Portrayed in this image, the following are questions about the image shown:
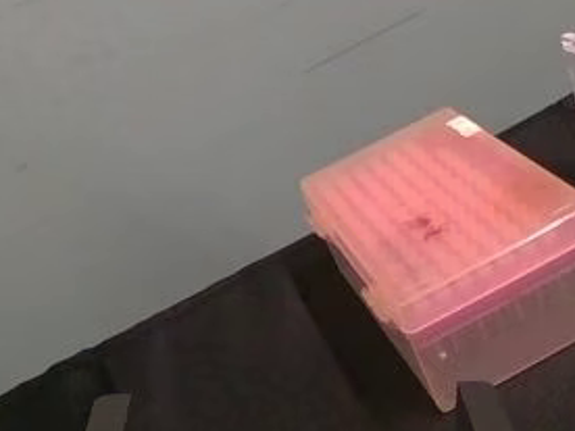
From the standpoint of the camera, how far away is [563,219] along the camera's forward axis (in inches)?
11.81

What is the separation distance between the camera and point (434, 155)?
36.5 centimetres

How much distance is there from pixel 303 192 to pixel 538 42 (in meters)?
0.486

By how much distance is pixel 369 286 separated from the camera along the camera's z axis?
0.314 meters

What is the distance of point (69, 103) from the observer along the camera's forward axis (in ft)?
2.163

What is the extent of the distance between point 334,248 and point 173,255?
413 mm

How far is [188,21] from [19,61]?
0.138m

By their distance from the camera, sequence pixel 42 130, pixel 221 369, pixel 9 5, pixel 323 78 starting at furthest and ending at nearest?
pixel 323 78 → pixel 42 130 → pixel 9 5 → pixel 221 369

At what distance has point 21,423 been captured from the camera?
40.4 cm

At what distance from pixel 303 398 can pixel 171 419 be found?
0.200 ft

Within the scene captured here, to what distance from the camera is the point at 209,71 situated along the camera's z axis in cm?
68.6

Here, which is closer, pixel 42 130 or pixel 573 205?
pixel 573 205

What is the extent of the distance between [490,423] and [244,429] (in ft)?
0.640

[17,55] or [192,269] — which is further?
[192,269]

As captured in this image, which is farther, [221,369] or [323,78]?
[323,78]

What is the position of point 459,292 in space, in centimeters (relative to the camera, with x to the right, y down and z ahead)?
(6.0, 2.6, 29.7)

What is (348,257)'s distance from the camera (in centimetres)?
33.1

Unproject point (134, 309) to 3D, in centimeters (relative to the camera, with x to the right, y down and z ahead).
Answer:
(-13.9, 8.3, 76.0)

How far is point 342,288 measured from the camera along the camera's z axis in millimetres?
401

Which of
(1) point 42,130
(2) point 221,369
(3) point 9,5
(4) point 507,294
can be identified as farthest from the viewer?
(1) point 42,130

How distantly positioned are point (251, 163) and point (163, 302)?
152 millimetres

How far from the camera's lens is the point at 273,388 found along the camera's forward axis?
1.196 feet

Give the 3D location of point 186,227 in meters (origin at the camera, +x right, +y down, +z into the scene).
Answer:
(-0.091, 0.010, 0.742)
